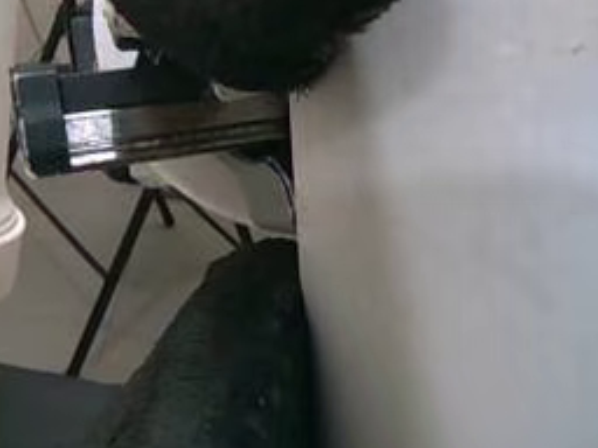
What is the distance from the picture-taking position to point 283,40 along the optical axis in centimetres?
6.9

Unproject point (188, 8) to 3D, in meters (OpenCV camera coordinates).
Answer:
(-0.008, -0.016, 0.073)

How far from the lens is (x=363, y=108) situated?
75mm

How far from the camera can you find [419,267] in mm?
73

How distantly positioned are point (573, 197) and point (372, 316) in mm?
18

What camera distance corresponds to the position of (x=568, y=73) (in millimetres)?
71

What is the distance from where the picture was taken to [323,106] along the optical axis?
7.8 centimetres

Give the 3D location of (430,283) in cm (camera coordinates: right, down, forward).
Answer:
(1.0, 0.5, 7.3)

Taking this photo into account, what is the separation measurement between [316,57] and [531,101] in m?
0.017

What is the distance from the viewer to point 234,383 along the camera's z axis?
0.073 m

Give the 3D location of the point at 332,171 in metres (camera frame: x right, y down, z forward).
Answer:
(0.003, -0.004, 0.078)

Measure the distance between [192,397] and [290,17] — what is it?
28mm

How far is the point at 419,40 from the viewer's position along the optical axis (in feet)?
0.236

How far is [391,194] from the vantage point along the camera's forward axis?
0.244 feet

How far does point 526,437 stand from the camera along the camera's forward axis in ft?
0.234
